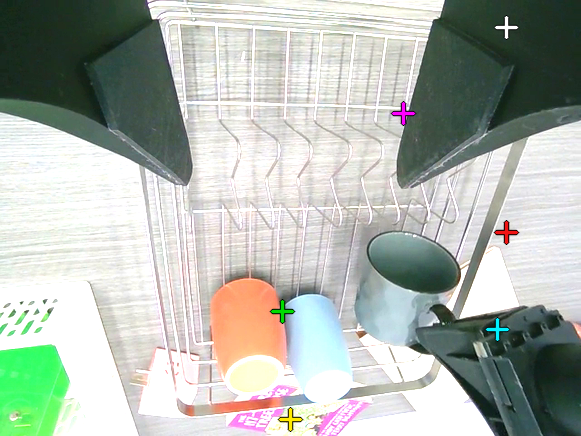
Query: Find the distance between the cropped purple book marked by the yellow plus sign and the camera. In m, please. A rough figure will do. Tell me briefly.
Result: 0.56 m from the camera.
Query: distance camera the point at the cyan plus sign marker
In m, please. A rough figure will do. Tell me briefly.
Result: Looks like 0.23 m.
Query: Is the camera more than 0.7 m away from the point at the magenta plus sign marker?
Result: no
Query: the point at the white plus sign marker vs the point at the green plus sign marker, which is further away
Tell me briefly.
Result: I'd go with the point at the green plus sign marker.
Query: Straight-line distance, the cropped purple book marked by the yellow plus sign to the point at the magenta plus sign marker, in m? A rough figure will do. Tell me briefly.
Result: Roughly 0.48 m in a straight line.
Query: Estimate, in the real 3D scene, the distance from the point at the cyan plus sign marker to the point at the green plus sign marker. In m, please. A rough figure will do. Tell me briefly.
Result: Roughly 0.26 m.
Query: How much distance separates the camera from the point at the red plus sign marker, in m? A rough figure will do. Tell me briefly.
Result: It's about 0.48 m away.
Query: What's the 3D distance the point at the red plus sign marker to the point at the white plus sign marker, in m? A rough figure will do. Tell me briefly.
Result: Approximately 0.48 m.
